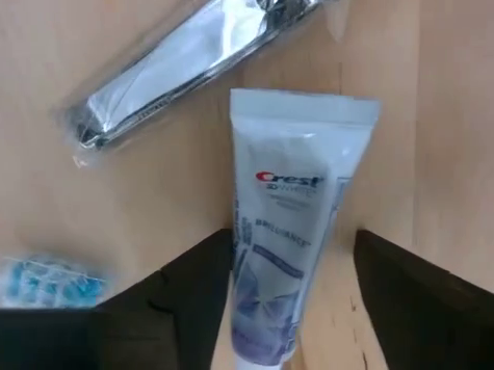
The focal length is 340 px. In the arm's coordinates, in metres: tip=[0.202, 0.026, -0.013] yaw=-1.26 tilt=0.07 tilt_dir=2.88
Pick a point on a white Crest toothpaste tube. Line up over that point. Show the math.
White Crest toothpaste tube: pixel (295, 225)
Where the gripper would land: (299, 242)
Error right in the image ~ -0.003 m
Error up in the image ~ 0.019 m
Image right, in the arm's axes = (cos(yaw), sin(yaw)) = (cos(-1.26), sin(-1.26)) = (0.306, -0.952)
Image up, in the arm's axes = (-sin(yaw), cos(yaw)) = (0.952, 0.306)
Move = error right * image right + error up * image up = -0.003 * (0.306, -0.952) + 0.019 * (0.952, 0.306) = (0.017, 0.009) m
Goal = tip + move = (0.202, 0.026) + (0.017, 0.009) = (0.219, 0.035) m
Distance to move = sqrt(0.017**2 + 0.009**2) = 0.019 m
Lined up before the move (within 0.02 m)? 0.019 < 0.02, so yes
